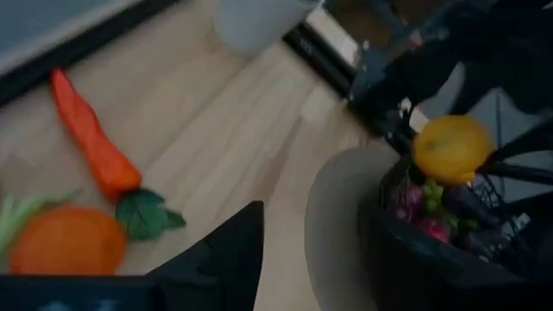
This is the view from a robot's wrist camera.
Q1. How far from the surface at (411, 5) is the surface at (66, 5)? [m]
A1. ~2.227 metres

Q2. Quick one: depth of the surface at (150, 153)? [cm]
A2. ~35.7 centimetres

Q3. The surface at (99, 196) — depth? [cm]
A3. ~31.2 centimetres

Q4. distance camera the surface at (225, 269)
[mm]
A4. ~61 millimetres

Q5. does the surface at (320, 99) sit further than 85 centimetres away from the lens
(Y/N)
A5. N

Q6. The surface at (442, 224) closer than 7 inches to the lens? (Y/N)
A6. N

